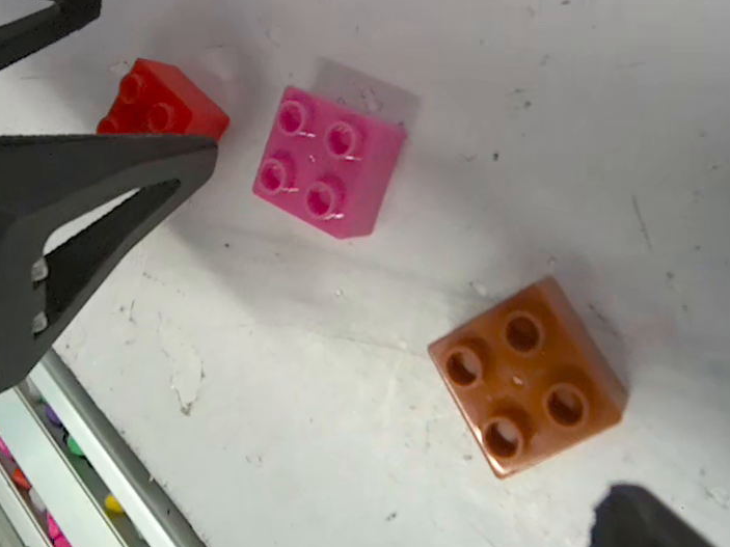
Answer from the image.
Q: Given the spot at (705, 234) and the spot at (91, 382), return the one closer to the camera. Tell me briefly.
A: The spot at (705, 234) is closer to the camera.
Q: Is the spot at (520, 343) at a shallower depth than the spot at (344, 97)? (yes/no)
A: yes
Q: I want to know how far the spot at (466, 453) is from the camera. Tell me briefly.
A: 20.3 cm from the camera.
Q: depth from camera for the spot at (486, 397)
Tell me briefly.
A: Its depth is about 17.8 cm.
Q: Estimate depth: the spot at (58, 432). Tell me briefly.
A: About 27.8 cm from the camera.
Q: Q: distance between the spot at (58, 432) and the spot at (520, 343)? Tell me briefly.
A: Around 19.4 cm.
